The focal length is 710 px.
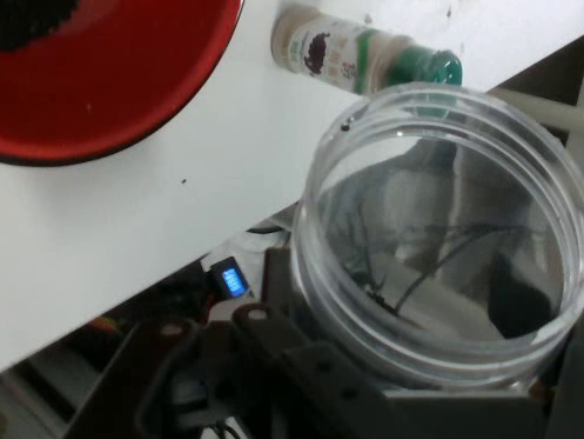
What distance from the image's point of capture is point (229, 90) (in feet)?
1.26

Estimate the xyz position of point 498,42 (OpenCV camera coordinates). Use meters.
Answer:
(0.172, -0.147, 0.593)

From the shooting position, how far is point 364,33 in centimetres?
36.4

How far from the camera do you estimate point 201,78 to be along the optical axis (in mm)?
286

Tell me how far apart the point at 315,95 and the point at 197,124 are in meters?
0.09

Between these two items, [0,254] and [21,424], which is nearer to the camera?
[0,254]

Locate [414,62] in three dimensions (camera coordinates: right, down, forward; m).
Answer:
(0.059, -0.076, 0.342)

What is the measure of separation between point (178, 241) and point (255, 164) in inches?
2.63

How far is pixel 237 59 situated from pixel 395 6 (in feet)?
0.46

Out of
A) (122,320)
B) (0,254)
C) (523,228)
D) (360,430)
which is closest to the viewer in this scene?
(360,430)

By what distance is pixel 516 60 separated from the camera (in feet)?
2.07

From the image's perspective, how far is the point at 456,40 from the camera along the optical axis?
540mm

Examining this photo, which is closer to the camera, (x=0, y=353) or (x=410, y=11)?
(x=0, y=353)

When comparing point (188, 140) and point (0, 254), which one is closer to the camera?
point (0, 254)

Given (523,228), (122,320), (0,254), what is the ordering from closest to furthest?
(523,228)
(0,254)
(122,320)

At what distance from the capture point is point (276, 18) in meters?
0.39

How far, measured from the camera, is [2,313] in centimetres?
33.2

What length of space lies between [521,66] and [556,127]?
1.799 feet

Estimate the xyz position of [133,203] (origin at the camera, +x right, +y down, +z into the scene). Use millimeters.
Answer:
(-82, -8, 365)

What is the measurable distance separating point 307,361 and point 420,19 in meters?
0.42

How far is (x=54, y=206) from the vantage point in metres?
0.33

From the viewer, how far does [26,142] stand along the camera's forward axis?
9.51 inches
